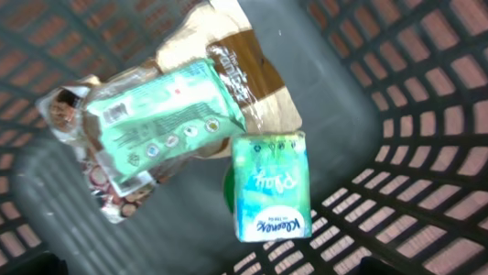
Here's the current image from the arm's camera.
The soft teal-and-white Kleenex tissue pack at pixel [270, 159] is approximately 5.1 cm in width.
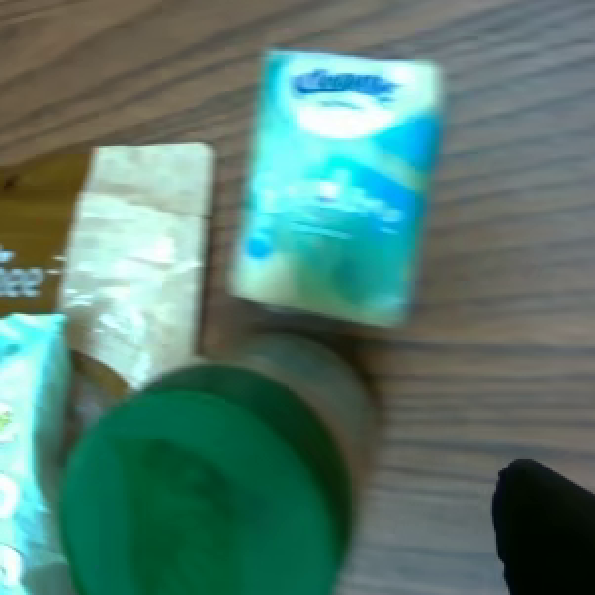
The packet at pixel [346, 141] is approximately 4.9 cm in width.
